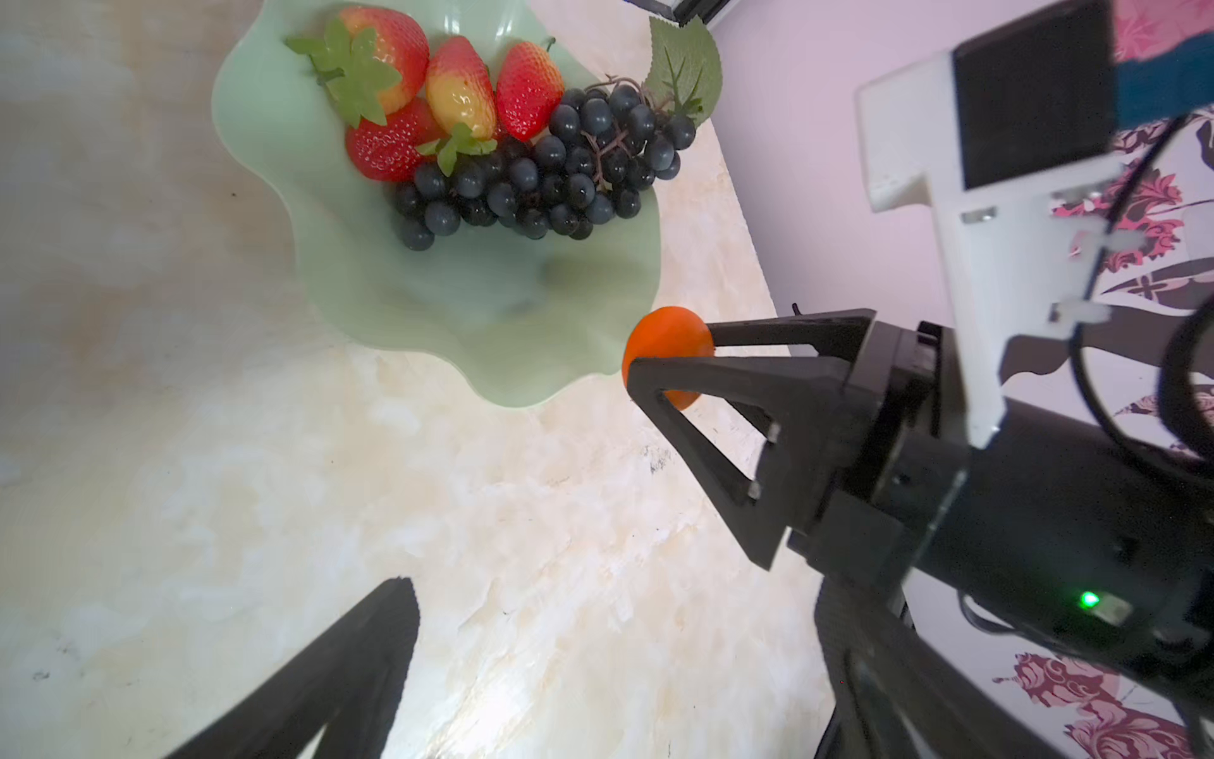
If every pixel's x is replaced by image width minus x, does the leaf at [685, 67] then sit to the left or right of the red-yellow strawberry at [457, 74]?
[a] right [b] left
[b] left
As a shutter curtain closes across the frame starting from the right, which is hidden last, the red-yellow strawberry at [457, 74] or the leaf at [685, 67]?
[a] the leaf [b] the red-yellow strawberry
[b] the red-yellow strawberry
